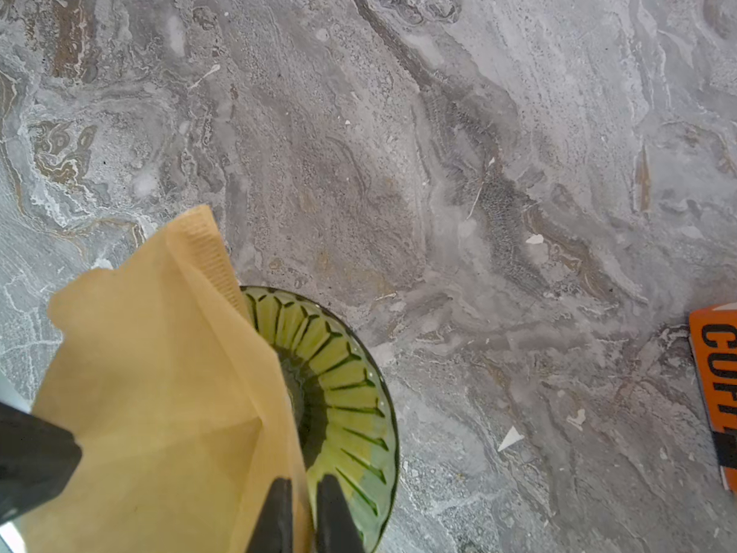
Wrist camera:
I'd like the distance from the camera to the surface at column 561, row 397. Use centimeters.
Approx. 30.6 cm

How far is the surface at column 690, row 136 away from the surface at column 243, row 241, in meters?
Approx. 0.350 m

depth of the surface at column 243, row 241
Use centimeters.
Approx. 27.9 cm

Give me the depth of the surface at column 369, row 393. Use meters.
Approx. 0.131 m

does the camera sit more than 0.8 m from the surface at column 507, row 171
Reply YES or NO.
NO

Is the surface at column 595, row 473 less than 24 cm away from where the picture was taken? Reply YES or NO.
NO

